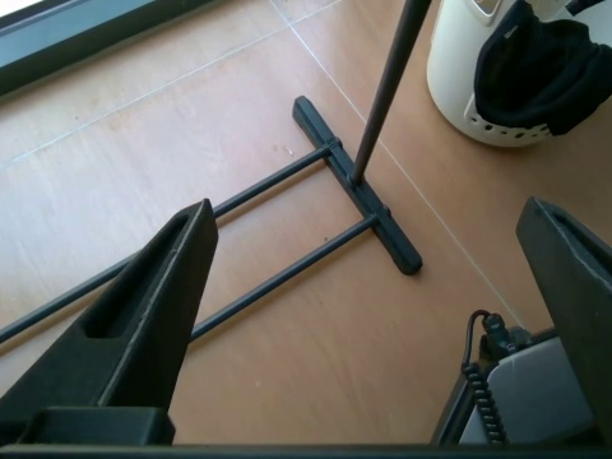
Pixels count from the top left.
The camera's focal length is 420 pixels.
front-most of point [500, 117], point [529, 33]: point [529, 33]
3D distance between point [541, 51] and point [529, 33]: 0.03 m
estimated depth of point [587, 55]: 0.44 m
range to point [532, 55]: 0.45 m
true distance point [532, 55] to point [500, 117]: 0.08 m
distance from camera to point [541, 51]: 0.45 m
